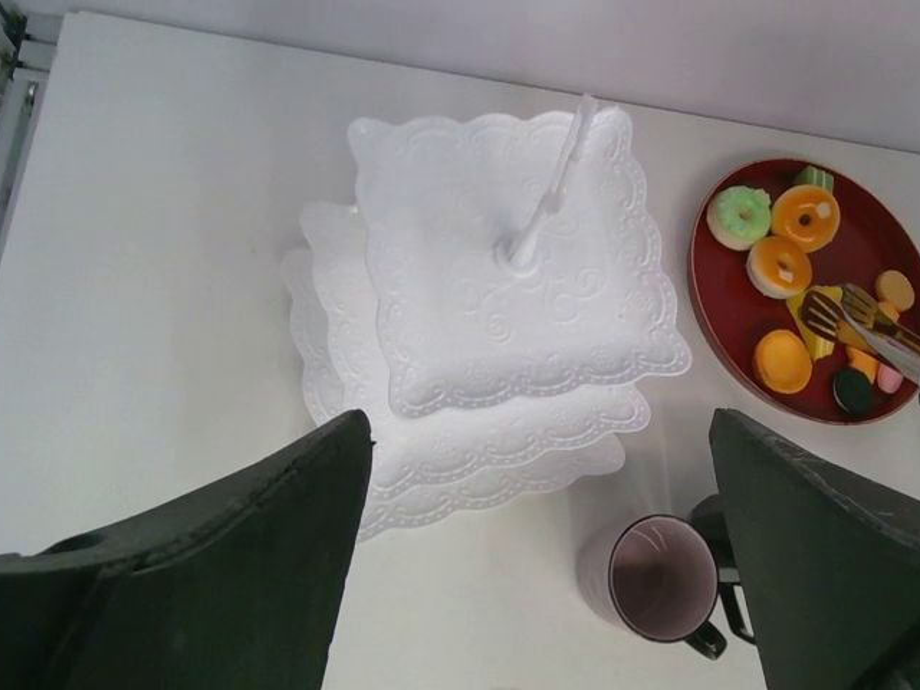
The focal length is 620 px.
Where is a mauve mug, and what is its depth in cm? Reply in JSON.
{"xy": [649, 574], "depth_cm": 52.7}
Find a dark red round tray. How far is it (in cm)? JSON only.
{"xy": [873, 247], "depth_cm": 71.2}
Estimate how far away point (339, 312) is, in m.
0.39
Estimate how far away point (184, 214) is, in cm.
51.8
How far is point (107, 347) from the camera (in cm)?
47.3
